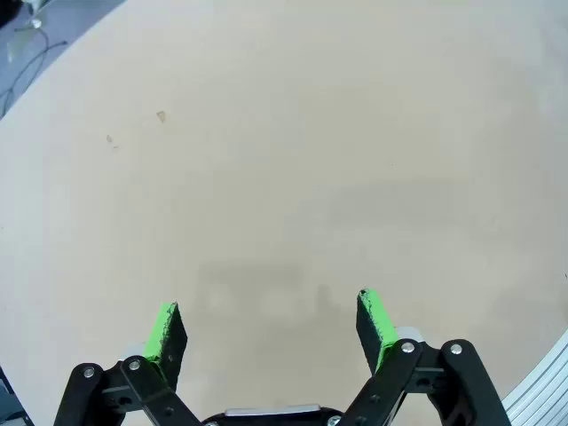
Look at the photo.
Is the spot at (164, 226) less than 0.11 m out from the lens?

No

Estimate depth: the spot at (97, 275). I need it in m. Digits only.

0.258

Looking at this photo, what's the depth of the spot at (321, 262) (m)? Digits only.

0.243

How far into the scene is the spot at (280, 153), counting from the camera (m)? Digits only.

0.255

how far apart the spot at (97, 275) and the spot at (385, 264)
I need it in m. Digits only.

0.251

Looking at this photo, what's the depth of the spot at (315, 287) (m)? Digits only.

0.242

